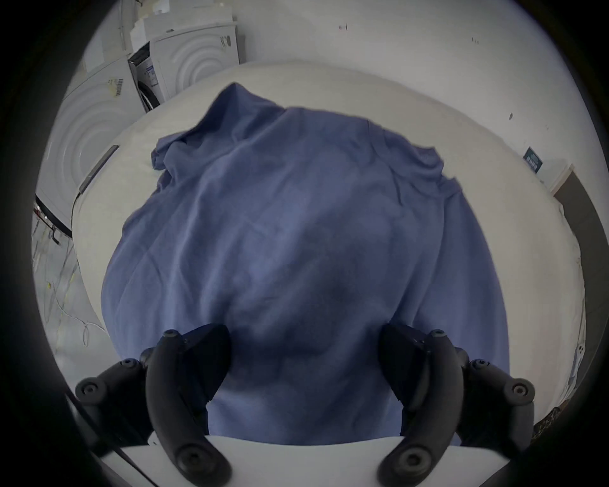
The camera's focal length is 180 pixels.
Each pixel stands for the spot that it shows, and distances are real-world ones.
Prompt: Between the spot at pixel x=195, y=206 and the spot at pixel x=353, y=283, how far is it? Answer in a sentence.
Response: The distance of the spot at pixel x=353, y=283 from the spot at pixel x=195, y=206 is about 178mm.

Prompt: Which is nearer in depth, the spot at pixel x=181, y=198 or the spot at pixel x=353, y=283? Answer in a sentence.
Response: For the spot at pixel x=181, y=198 versus the spot at pixel x=353, y=283, closer to the camera is the spot at pixel x=353, y=283.

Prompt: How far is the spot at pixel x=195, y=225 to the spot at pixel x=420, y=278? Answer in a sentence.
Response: As the crow flies, the spot at pixel x=195, y=225 to the spot at pixel x=420, y=278 is 227mm.

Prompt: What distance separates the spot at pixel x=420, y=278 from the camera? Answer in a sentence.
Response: From the viewpoint of this photo, the spot at pixel x=420, y=278 is 146mm away.

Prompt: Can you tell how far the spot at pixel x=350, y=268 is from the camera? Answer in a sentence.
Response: In this image, the depth of the spot at pixel x=350, y=268 is roughly 149mm.

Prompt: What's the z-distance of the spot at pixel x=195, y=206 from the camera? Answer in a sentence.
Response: From where the picture was taken, the spot at pixel x=195, y=206 is about 170mm away.

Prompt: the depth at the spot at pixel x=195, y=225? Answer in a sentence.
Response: From the viewpoint of this photo, the spot at pixel x=195, y=225 is 160mm away.

